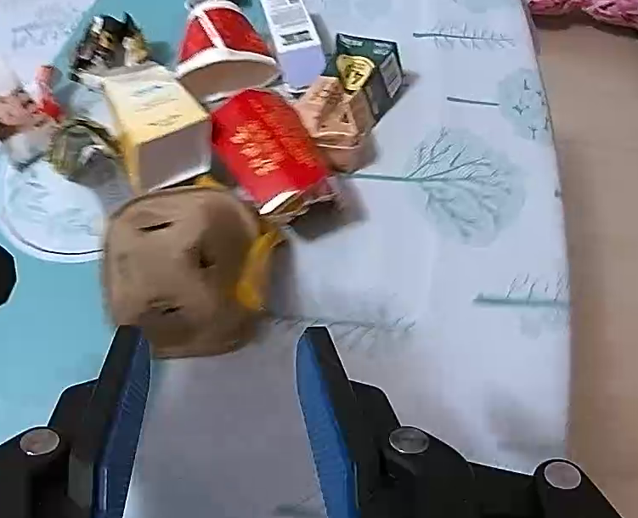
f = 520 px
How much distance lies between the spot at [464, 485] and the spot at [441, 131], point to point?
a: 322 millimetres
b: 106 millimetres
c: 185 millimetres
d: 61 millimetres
a
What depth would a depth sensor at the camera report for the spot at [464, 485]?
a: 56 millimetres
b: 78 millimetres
b
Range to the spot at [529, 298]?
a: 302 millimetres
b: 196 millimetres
a
